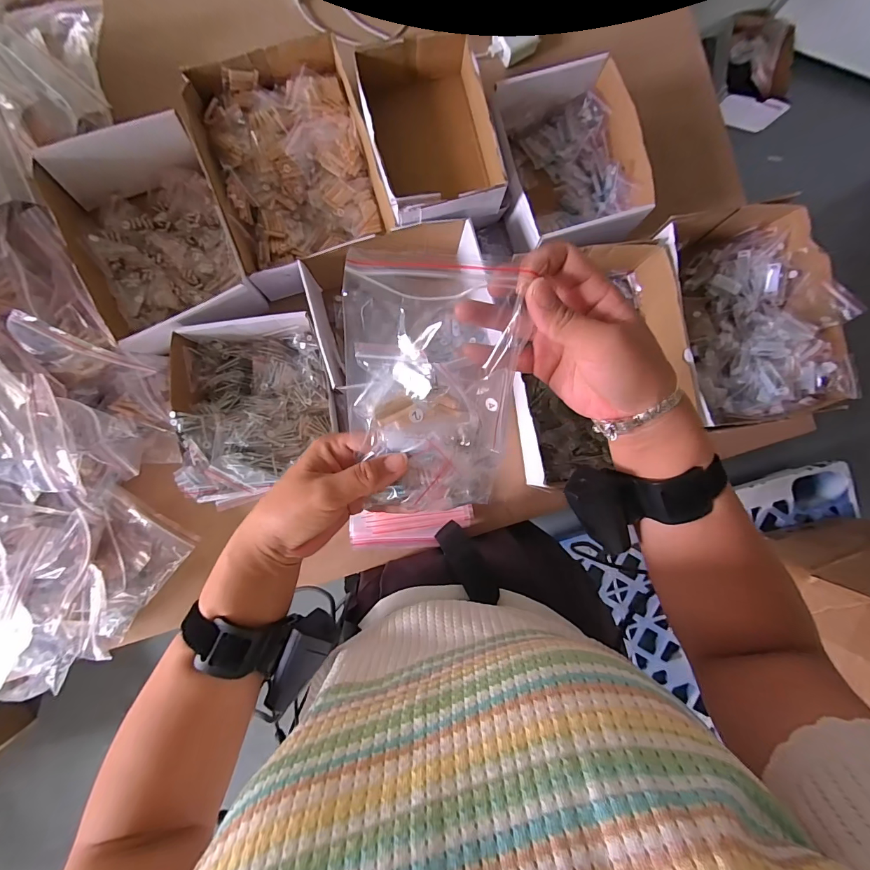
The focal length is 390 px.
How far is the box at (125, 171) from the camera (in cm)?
51.3
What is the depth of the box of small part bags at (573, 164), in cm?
56.1
